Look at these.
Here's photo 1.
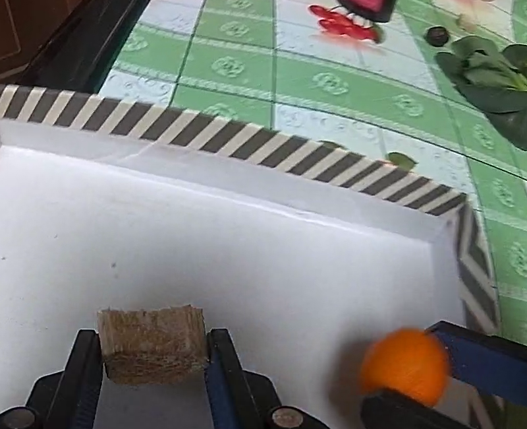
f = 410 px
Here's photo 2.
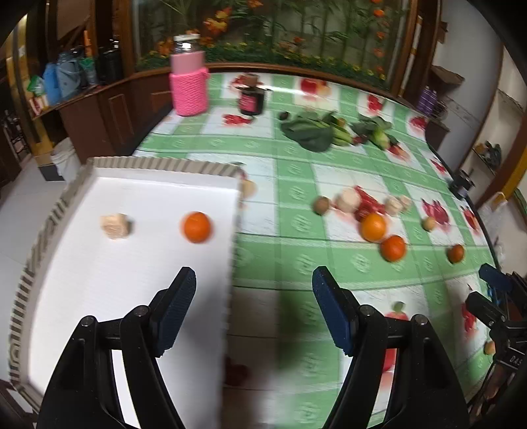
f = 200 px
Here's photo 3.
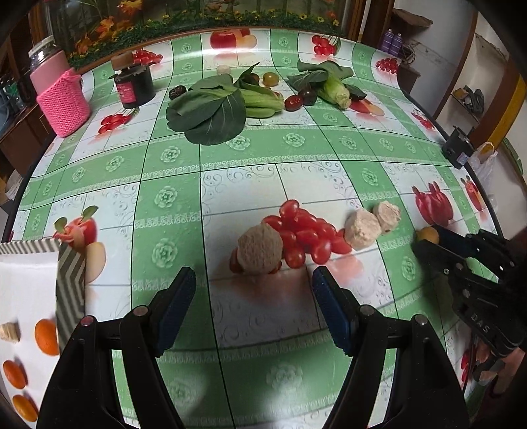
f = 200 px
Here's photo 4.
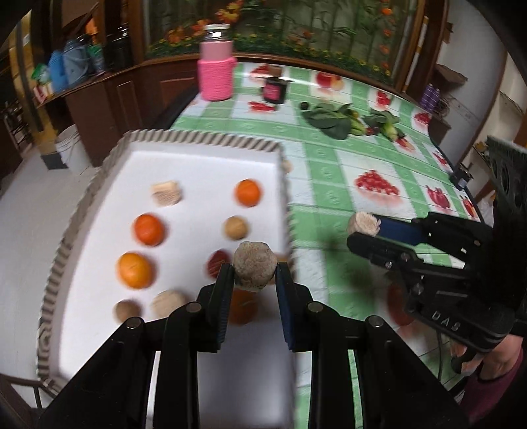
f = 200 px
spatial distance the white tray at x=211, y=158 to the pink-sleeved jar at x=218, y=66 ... 243 mm.
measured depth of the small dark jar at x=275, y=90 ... 392 mm.
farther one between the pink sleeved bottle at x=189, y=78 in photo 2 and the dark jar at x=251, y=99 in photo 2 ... The dark jar.
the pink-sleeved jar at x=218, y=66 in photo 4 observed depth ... 335 mm.
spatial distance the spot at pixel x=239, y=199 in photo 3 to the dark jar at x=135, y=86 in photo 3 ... 236 mm.
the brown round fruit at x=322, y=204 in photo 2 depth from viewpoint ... 229 mm.
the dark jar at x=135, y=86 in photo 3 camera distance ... 207 mm.
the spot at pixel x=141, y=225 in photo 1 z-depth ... 158 mm.
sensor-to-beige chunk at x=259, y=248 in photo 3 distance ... 120 mm.
